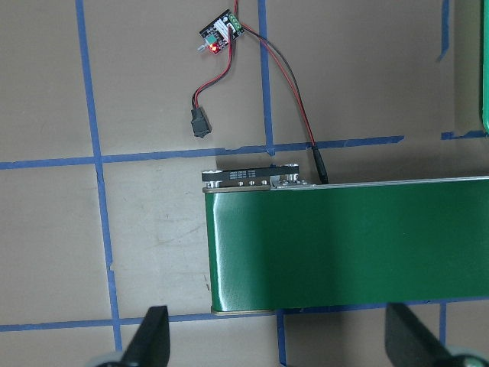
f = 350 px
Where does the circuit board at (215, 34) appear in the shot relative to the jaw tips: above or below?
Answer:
above
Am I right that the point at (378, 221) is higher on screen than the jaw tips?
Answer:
yes
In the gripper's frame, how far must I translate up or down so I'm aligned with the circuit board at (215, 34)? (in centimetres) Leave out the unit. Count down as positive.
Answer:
-21.9
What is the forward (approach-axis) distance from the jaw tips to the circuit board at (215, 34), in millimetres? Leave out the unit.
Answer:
333
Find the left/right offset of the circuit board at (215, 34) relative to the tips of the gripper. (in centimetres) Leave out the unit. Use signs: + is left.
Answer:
5.7
